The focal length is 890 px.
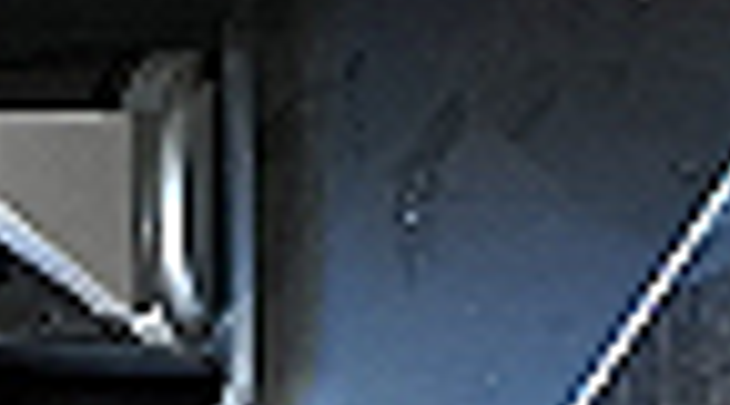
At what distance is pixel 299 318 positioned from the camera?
1.300 feet

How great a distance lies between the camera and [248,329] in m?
0.376

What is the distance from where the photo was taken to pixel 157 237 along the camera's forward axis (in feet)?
1.054

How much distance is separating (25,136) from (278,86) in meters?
0.164

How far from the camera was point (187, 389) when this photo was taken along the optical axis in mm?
429

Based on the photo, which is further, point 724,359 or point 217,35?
point 724,359

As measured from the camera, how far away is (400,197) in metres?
0.394

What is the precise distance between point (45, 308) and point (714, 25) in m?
0.284

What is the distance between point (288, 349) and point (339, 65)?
5.04 inches

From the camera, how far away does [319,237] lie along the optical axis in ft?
1.304

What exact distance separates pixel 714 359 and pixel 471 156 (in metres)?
0.365

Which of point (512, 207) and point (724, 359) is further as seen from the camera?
point (724, 359)

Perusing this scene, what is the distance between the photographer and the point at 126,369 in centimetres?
44.2

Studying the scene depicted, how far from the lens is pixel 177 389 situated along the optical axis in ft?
1.414

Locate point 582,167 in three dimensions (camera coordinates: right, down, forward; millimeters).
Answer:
(88, -16, 385)

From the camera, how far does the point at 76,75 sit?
33.8cm

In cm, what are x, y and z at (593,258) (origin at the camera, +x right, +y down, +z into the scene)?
(9.1, 2.2, 38.4)

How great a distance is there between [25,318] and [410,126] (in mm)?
190

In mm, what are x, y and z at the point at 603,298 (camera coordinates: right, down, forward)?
(94, 38, 384)

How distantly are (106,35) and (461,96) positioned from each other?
18.6 centimetres
